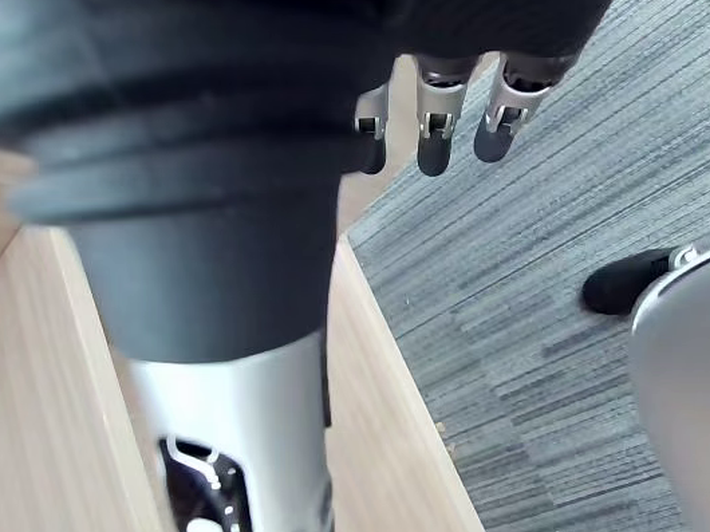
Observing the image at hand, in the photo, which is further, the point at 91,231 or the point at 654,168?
the point at 654,168

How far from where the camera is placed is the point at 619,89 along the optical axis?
525 mm

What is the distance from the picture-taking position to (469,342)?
2.072 ft

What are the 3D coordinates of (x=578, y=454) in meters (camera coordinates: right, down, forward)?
(0.306, 0.259, 0.540)

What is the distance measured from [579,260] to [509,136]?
1.524 feet

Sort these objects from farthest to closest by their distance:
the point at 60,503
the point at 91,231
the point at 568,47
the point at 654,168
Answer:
the point at 654,168, the point at 60,503, the point at 568,47, the point at 91,231

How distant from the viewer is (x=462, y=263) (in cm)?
64.1

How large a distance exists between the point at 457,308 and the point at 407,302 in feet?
0.293

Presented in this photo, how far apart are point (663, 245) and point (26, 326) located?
69.3cm

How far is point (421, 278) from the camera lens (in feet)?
2.235

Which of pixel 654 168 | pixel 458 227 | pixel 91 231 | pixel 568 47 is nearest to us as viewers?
pixel 91 231

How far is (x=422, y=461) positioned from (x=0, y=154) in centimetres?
60.1

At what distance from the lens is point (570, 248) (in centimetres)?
55.4

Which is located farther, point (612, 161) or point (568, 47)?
point (612, 161)

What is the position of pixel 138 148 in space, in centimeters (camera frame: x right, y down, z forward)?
(-2.3, -1.3, 4.5)

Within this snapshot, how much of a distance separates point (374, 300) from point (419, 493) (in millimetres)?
310

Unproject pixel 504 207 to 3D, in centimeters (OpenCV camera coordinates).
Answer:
(22.8, -9.0, 60.6)

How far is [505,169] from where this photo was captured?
606mm

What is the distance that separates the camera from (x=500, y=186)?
2.000ft

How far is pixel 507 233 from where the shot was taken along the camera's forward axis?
602mm

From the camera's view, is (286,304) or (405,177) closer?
(286,304)

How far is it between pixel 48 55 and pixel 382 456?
684 millimetres

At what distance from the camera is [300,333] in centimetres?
5.8
